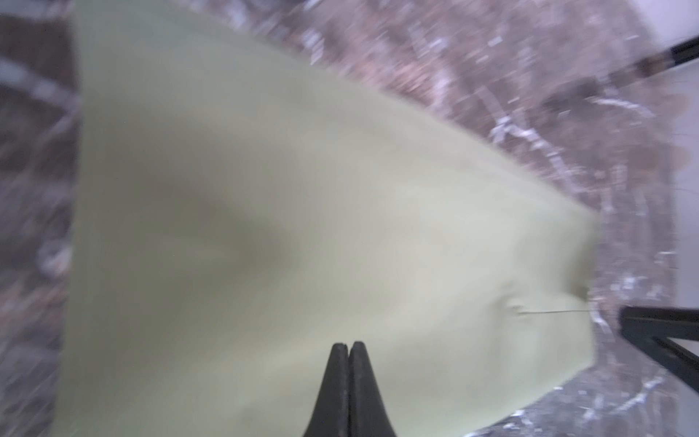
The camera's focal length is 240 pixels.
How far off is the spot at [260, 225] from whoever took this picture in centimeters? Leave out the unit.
13.7
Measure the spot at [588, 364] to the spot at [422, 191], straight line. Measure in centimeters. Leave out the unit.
31.4
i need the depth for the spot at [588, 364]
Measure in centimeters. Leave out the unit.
29.3
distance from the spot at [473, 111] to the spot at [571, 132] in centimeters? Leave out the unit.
17.7
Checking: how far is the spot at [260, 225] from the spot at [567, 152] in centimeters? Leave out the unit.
36.1
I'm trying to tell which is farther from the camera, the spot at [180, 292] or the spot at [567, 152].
spot at [567, 152]
